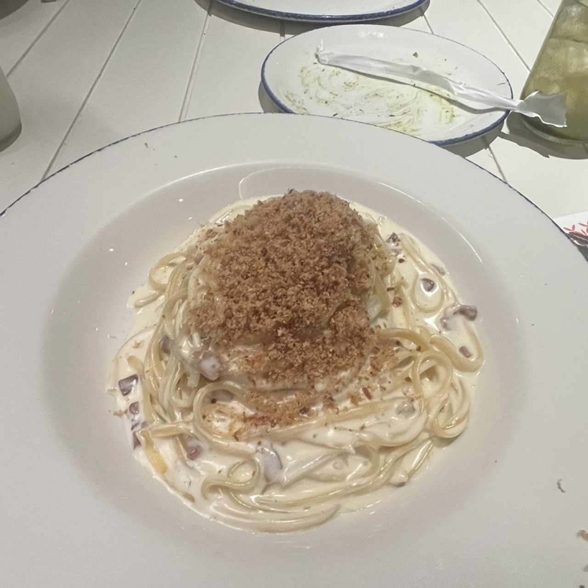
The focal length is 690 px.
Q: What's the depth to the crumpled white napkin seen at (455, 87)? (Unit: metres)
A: 0.435 metres.
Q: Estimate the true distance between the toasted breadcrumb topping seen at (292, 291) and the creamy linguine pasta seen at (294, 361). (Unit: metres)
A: 0.034 metres.
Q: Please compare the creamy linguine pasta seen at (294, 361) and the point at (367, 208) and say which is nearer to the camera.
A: The creamy linguine pasta seen at (294, 361).
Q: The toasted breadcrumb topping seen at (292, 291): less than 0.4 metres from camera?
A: Yes.
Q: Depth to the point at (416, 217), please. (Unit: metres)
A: 0.366 metres.
